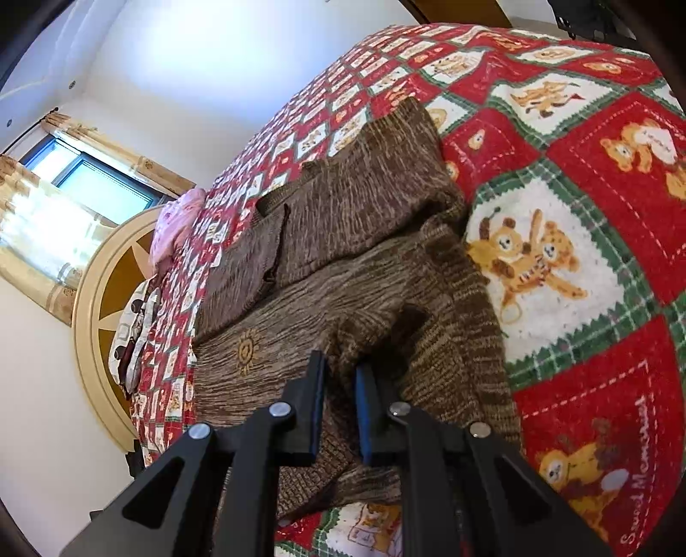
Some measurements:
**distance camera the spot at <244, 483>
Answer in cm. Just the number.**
4.8

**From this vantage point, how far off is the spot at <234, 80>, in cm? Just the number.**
155.4

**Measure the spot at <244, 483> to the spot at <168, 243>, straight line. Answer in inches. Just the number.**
61.6

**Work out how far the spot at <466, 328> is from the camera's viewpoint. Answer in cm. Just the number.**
10.0

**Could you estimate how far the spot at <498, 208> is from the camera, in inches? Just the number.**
4.1

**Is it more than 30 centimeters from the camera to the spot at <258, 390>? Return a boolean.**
False

